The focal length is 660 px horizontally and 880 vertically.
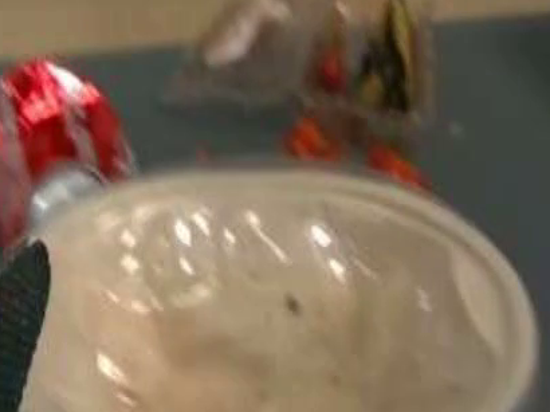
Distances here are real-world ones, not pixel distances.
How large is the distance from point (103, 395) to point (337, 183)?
124 mm

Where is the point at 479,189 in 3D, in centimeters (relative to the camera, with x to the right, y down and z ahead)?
(13.5, -0.8, 43.5)

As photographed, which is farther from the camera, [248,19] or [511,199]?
[248,19]

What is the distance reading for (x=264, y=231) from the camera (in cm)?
29.5

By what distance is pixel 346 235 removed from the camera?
0.971 feet

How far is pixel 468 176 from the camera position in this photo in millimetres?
444

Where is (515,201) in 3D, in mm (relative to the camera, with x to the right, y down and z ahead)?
(157, -2, 428)

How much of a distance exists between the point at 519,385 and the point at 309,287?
0.095 metres

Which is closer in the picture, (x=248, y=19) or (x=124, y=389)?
(x=124, y=389)

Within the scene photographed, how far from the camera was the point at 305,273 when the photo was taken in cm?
29.6

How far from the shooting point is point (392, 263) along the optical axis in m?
0.291

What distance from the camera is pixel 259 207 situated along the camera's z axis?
296 millimetres

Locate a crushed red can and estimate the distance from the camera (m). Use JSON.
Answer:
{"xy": [46, 137], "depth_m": 0.390}

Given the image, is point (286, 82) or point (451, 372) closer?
point (451, 372)

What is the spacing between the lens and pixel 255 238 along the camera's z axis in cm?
29.5

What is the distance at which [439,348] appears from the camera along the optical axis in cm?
27.0

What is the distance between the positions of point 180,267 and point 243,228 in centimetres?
3.1

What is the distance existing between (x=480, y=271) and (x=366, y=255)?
0.049 m

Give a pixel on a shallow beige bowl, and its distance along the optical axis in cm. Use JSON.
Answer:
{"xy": [275, 358], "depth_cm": 29.1}
